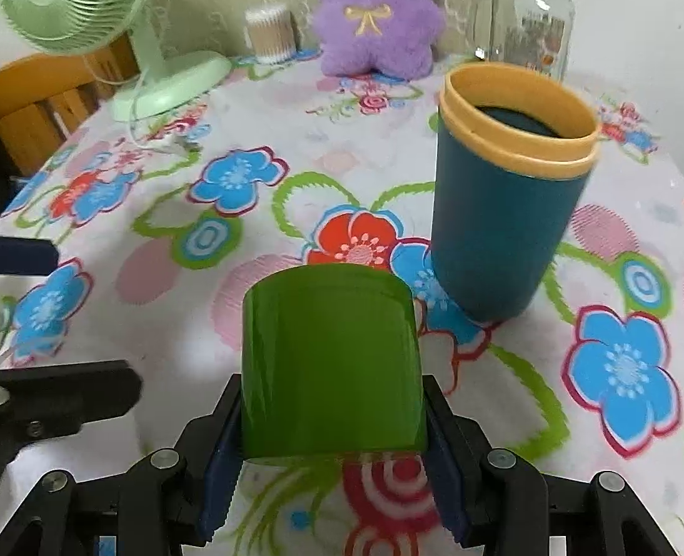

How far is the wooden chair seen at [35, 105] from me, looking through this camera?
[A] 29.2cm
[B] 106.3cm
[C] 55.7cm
[C] 55.7cm
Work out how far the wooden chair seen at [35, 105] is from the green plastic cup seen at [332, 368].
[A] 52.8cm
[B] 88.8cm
[B] 88.8cm
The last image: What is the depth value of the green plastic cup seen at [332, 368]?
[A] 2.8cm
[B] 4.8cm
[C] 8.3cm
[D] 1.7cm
[C] 8.3cm
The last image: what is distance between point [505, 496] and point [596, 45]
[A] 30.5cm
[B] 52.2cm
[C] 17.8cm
[B] 52.2cm
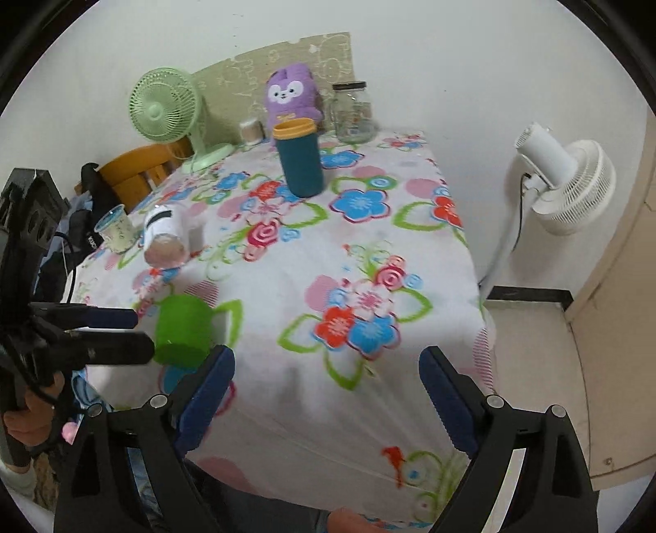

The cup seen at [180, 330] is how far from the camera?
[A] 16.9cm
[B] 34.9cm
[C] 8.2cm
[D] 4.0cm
[A] 16.9cm
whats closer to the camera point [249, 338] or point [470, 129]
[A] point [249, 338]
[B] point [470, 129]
[A] point [249, 338]
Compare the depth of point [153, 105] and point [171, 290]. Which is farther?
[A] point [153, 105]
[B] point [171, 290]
[A] point [153, 105]
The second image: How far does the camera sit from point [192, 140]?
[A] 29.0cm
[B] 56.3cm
[B] 56.3cm
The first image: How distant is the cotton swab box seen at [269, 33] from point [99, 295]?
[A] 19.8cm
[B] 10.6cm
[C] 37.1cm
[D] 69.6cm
[C] 37.1cm
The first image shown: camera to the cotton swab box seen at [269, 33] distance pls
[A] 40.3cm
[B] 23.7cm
[A] 40.3cm
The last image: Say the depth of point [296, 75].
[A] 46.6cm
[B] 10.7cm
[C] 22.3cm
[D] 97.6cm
[A] 46.6cm
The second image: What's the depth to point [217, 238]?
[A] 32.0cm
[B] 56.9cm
[A] 32.0cm
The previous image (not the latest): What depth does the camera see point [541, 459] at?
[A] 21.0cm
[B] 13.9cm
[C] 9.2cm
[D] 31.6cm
[B] 13.9cm
